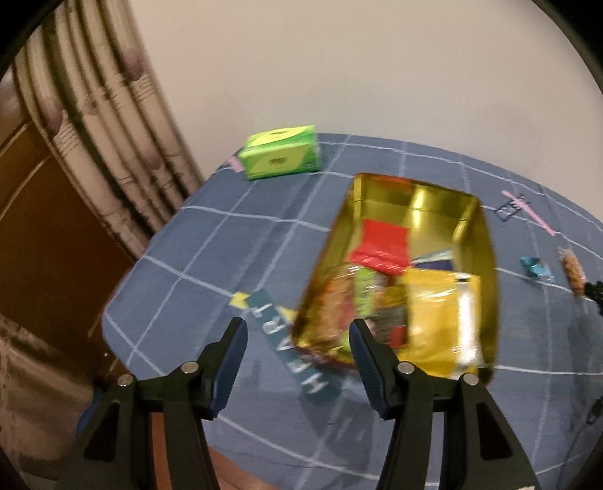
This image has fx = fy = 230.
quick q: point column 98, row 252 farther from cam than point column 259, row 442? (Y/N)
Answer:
Y
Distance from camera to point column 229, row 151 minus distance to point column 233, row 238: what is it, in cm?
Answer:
34.5 cm
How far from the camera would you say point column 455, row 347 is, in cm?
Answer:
12.8 cm
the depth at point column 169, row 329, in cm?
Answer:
24.6 cm
